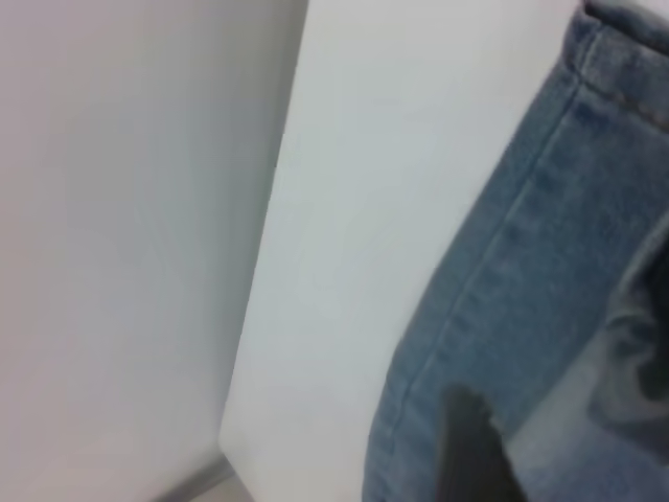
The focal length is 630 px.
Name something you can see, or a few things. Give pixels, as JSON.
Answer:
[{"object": "denim leg", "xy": [544, 272]}]

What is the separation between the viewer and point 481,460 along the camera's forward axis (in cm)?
9.5
